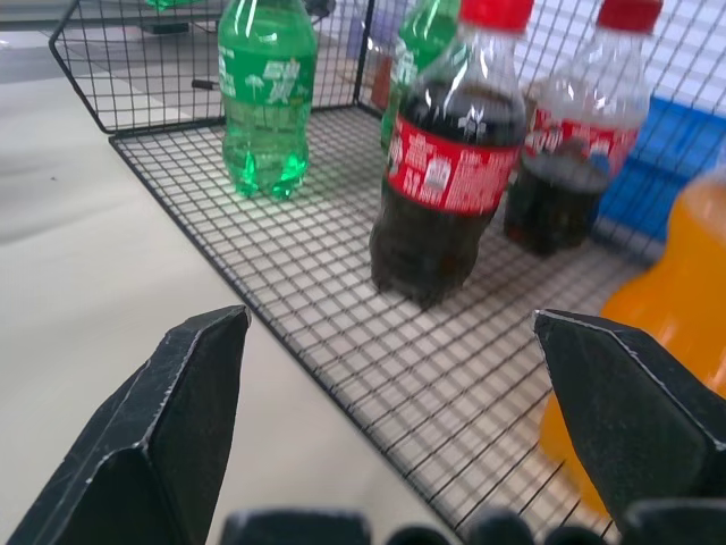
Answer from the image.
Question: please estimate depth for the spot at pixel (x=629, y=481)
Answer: 71 millimeters

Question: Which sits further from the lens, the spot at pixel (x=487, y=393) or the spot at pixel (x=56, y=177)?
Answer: the spot at pixel (x=56, y=177)

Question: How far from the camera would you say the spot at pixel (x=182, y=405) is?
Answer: 65 millimeters

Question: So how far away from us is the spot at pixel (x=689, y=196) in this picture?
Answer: 151 millimeters

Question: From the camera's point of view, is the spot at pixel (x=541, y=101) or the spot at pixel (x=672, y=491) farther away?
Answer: the spot at pixel (x=541, y=101)

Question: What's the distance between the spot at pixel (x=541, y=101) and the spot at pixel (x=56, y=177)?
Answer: 350 millimeters

